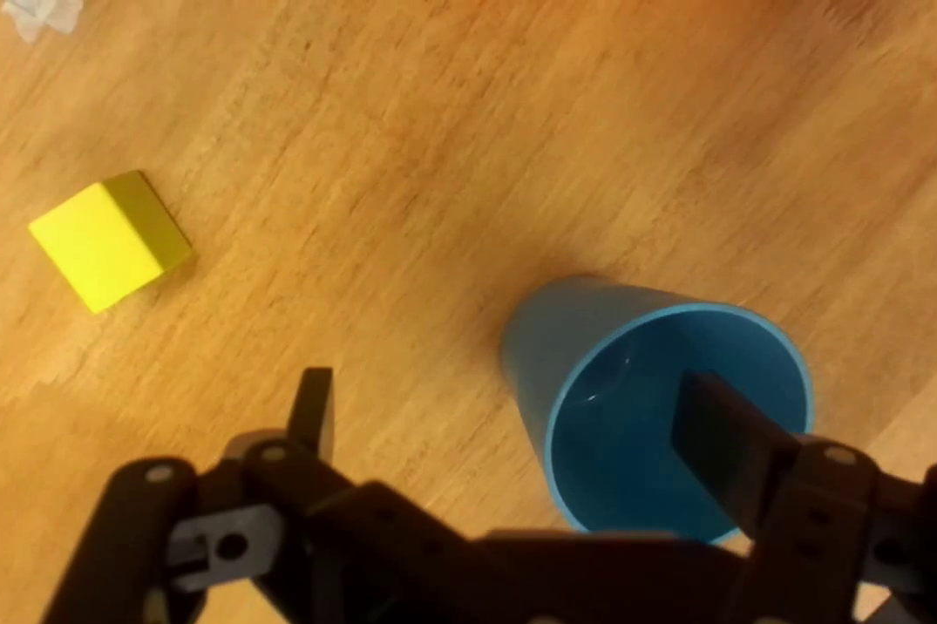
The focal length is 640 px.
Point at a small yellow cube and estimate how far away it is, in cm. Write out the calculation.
Pixel: (105, 240)
Endpoints: (61, 272), (165, 206)
Apparent size = sqrt((165 - 61)^2 + (272 - 206)^2) = 123 px
True size ≈ 4.1 cm
Distance = focal length * true size / apparent size = 640 * 4.1 / 123 = 21.3 cm
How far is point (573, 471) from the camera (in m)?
0.21
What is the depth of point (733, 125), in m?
0.24
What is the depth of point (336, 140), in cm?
23.0
